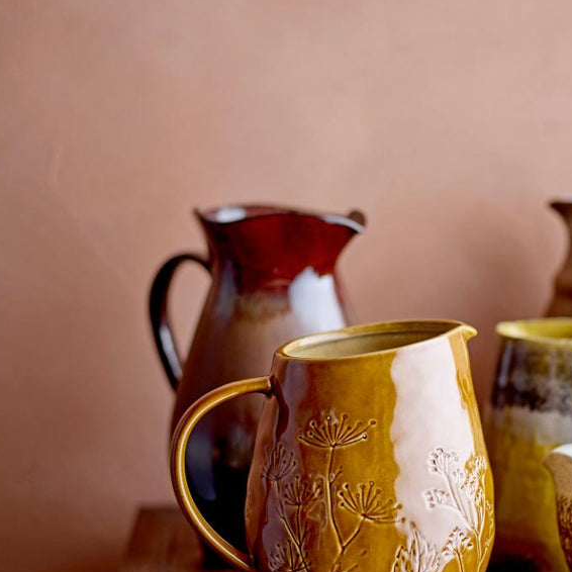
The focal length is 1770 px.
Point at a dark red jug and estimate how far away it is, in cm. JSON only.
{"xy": [247, 331], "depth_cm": 116.0}
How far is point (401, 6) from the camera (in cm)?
137.9
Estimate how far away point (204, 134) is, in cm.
138.1
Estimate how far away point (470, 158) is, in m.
1.394
